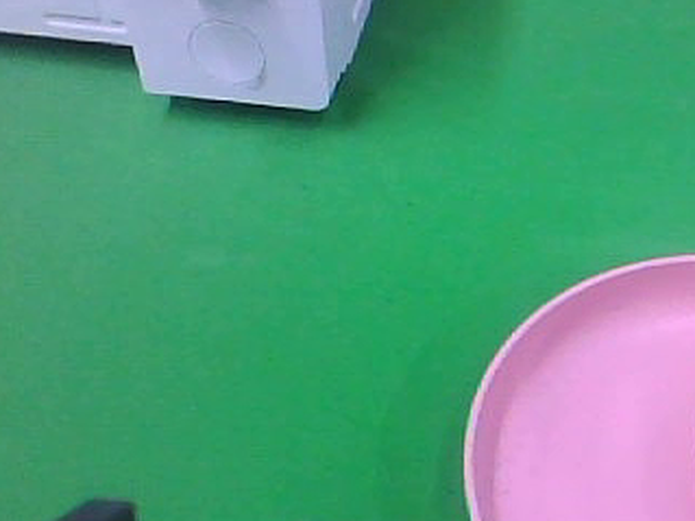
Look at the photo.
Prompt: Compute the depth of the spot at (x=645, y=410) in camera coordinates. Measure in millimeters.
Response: 410 mm

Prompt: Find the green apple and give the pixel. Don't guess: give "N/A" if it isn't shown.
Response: N/A

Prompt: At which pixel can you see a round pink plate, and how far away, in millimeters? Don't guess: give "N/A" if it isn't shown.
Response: (x=587, y=474), 393 mm

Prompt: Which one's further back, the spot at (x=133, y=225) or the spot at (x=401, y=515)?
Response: the spot at (x=133, y=225)

